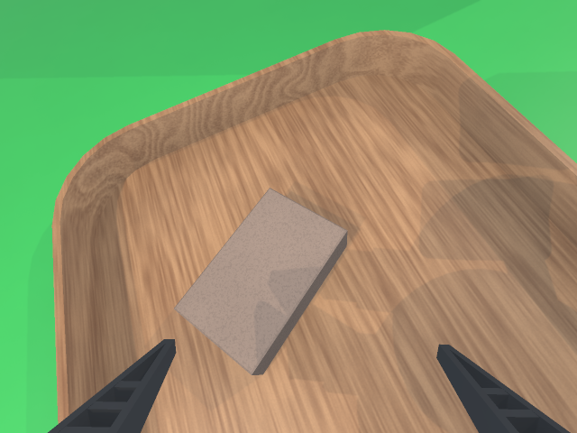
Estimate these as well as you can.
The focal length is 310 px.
What's farther from the viewpoint: the spot at column 380, row 174 or the tray at column 402, row 279? the spot at column 380, row 174
How much farther away does the spot at column 340, row 89 sit than the box at column 263, row 280 (mm)? roughly 75 millimeters
Need to know the nearer one: the spot at column 500, row 29 or the spot at column 369, row 290. the spot at column 369, row 290
How far is the spot at column 13, row 431 from me, looking through this camera (mm)? roughly 151 millimeters
